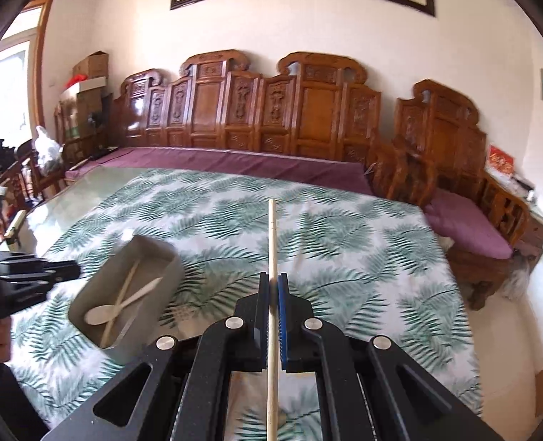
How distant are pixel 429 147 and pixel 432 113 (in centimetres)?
21.2

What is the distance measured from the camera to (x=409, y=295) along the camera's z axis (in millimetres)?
319

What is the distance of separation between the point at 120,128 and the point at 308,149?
160.6cm

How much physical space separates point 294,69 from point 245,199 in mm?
992

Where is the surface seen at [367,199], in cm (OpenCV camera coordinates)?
(28.0, -6.2, 60.0)

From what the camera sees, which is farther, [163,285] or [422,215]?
[422,215]

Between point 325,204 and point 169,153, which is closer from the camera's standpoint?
point 325,204

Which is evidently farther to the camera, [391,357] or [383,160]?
[383,160]

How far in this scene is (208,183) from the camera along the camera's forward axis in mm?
638

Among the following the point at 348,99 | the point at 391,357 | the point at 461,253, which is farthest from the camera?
the point at 348,99

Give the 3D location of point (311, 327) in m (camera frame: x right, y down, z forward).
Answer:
(0.015, 0.040, 0.075)

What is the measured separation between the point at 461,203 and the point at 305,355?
131.4 cm

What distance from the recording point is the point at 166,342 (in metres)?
0.063

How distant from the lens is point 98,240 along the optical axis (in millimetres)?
398

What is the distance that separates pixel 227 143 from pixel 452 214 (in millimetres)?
1291

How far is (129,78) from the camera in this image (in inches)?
50.18

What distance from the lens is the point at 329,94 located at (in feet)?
3.484

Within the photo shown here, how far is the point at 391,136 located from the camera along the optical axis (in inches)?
43.90

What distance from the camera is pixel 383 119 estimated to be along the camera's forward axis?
1.082m

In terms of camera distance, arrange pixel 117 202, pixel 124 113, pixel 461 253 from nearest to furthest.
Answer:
pixel 117 202 → pixel 461 253 → pixel 124 113

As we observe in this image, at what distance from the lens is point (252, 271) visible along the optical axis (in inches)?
14.33

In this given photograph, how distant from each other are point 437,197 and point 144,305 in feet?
3.939

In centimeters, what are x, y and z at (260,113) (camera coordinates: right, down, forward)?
(-6.6, -63.2, 119.2)
